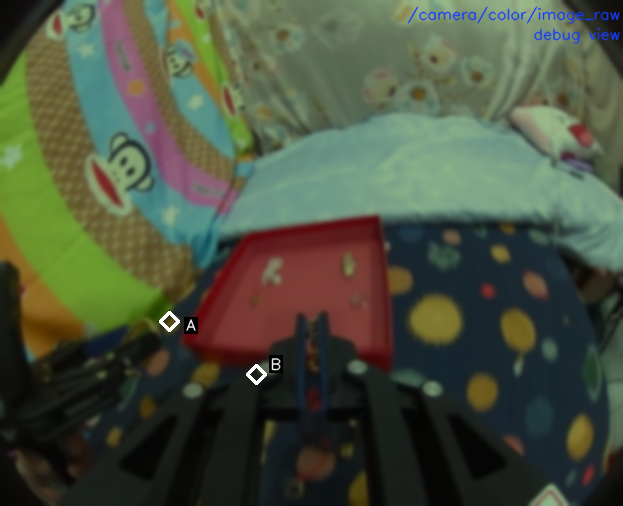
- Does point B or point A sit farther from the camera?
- point A
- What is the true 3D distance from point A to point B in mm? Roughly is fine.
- 382 mm
